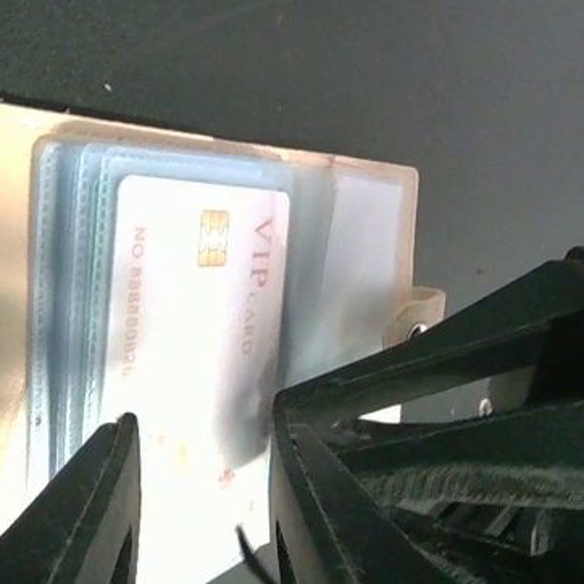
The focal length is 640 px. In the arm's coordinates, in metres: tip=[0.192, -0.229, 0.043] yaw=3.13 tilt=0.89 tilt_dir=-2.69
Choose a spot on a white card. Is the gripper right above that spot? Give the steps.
White card: pixel (197, 273)
Going straight down, the gripper lands at: (92, 410)
Gap right in the picture ≈ 0.025 m
Gap up in the picture ≈ 0.022 m
Picture right, in the arm's axes = (cos(yaw), sin(yaw)) = (cos(3.13), sin(3.13)) = (-1.000, 0.012)
Picture up, in the arm's axes = (-sin(yaw), cos(yaw)) = (-0.012, -1.000)
Move = gap right * picture right + gap up * picture up = 0.025 * (-1.000, 0.012) + 0.022 * (-0.012, -1.000) = (-0.025, -0.022) m
New position = tip + move = (0.192, -0.229) + (-0.025, -0.022) = (0.167, -0.251) m
Distance to move = sqrt((-0.025)^2 + (-0.022)^2) = 0.033 m
Lined up (within 0.02 m)? 0.033 >= 0.02, so no
